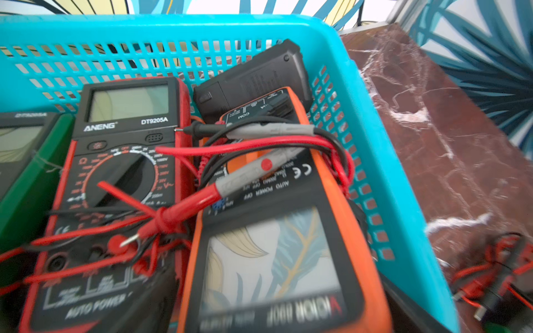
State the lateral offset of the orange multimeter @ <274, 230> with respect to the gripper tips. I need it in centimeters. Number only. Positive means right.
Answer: +0.4
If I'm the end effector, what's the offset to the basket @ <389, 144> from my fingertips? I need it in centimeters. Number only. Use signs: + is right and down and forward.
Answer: +9.0, -3.9, +6.6
